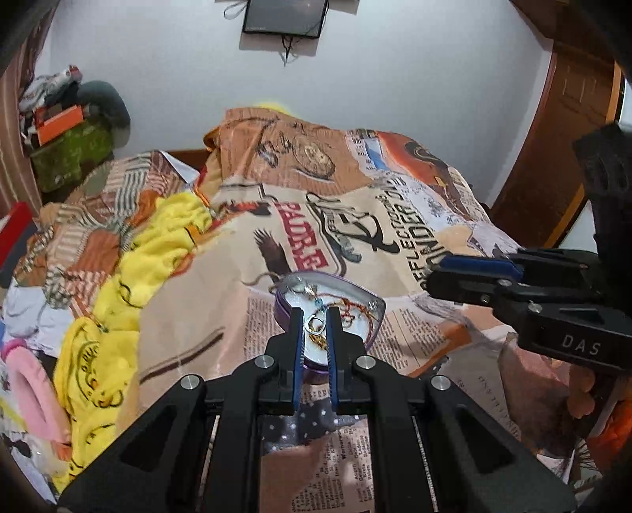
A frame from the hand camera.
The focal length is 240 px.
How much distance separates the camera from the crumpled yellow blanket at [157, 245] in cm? 30.6 centimeters
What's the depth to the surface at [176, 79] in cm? 92.0 centimeters
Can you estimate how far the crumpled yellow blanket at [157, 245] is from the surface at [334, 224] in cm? 26.4 centimeters
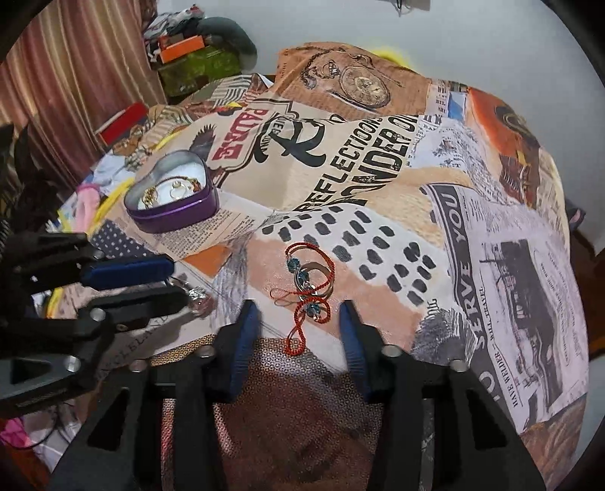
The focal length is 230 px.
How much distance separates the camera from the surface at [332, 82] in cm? 42.0 centimeters
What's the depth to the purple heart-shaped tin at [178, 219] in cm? 20.5 centimeters
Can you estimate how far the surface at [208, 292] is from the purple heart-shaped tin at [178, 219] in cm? 10.9 centimeters
